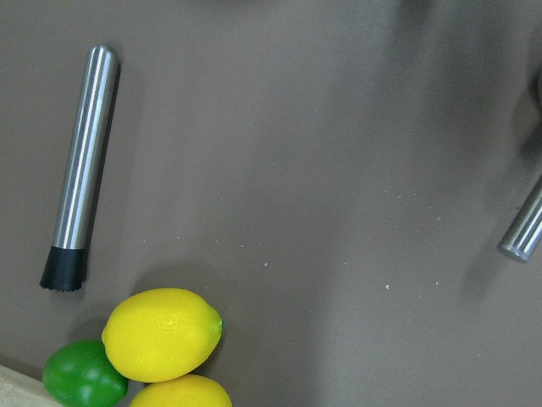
What's the length of the vector from the point at [389, 381] to the point at [386, 62]? Use inches. 9.8 inches
How far back from the lens is the point at [389, 381]? Use inches. 12.0 inches
How far would I have to move to get from the point at [304, 330] to the point at [253, 146] in a straight line? Use inches. 6.1 inches
